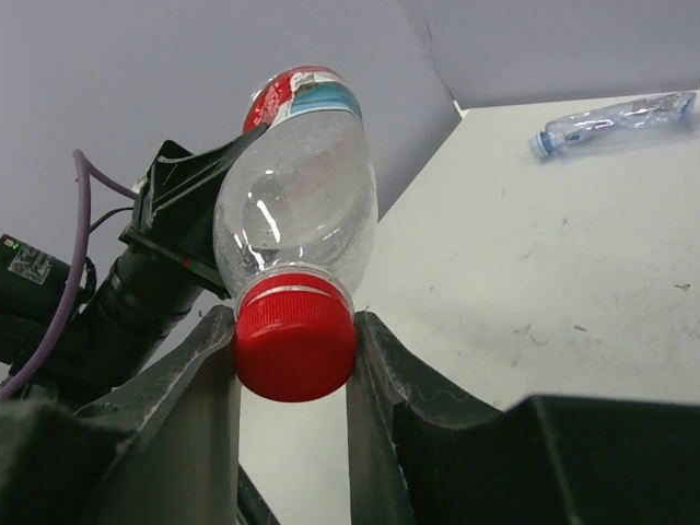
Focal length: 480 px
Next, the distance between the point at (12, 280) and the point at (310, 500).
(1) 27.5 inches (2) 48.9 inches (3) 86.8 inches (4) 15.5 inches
4
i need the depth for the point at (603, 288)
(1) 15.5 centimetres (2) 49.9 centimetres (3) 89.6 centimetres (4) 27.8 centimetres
2
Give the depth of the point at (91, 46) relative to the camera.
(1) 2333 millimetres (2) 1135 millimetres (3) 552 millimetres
3
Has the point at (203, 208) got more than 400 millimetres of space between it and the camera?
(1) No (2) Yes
1
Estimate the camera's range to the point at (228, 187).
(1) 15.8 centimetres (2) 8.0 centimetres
1
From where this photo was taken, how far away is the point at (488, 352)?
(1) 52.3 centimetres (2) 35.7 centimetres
1
